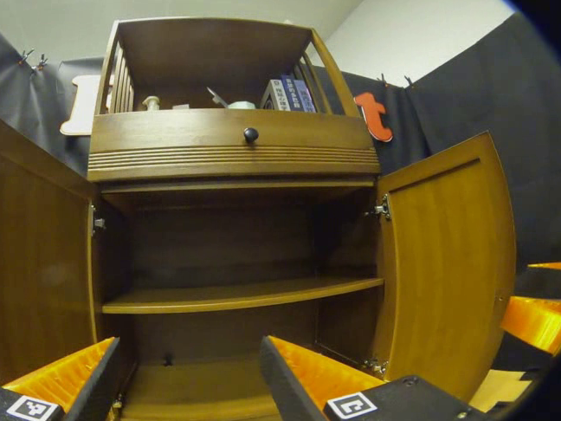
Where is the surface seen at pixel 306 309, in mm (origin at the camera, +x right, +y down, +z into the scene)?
(97, 341, 814)

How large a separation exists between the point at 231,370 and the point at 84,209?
0.623 metres

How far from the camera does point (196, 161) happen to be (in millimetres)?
417

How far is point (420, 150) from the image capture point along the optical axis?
1199mm

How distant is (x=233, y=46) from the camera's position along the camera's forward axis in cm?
68.1

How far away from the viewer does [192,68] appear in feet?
2.419

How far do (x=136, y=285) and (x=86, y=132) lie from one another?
577mm

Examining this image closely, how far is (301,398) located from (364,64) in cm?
194.0

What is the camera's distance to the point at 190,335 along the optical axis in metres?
0.694

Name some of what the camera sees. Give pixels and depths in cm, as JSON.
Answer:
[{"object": "flat shelf", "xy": [242, 296], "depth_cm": 43.7}, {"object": "round knob", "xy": [250, 133], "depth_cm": 44.4}, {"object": "shoe cabinet", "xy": [233, 246], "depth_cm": 76.5}]

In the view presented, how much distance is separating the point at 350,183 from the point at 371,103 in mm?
843

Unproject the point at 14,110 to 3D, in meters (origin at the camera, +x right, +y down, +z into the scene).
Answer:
(-0.808, -0.394, 0.521)

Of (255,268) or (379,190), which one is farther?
(255,268)

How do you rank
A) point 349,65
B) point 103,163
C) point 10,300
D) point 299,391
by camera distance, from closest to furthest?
point 299,391 < point 10,300 < point 103,163 < point 349,65

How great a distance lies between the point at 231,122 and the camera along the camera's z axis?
46.1 centimetres

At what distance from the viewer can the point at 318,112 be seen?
0.743 metres

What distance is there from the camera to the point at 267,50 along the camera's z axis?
72.3cm

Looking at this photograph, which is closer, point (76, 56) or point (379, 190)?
point (379, 190)
